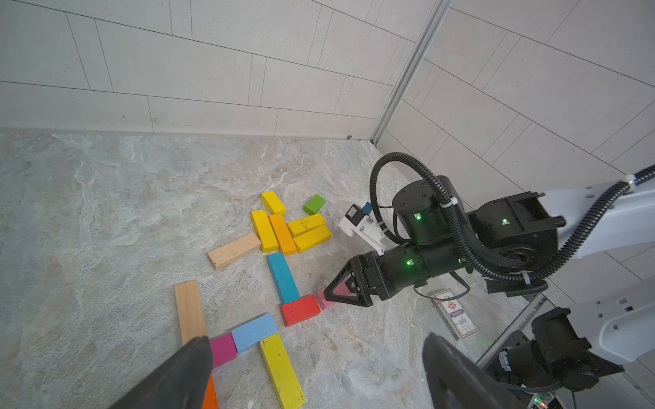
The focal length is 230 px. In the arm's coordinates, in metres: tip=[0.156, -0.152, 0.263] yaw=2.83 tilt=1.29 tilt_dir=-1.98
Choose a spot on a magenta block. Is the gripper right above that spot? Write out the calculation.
Magenta block: pixel (222, 348)
Spot straight below the gripper: below the picture
Offset right in the picture ≈ -0.047 m
Offset up in the picture ≈ 0.069 m
Picture right, in the arm's axes = (cos(yaw), sin(yaw)) = (cos(2.83), sin(2.83)) = (-0.952, 0.307)
Picture up, in the arm's axes = (-sin(yaw), cos(yaw)) = (-0.307, -0.952)
Move = offset right × picture right + offset up × picture up = -0.047 × (-0.952, 0.307) + 0.069 × (-0.307, -0.952) = (0.024, -0.080) m
Target = tip + move = (0.156, -0.152) + (0.024, -0.080) = (0.180, -0.232) m
Distance to move = √(0.024² + (-0.080)²) = 0.084 m
Lined up (within 0.02 m)? 0.084 ≥ 0.02, so no
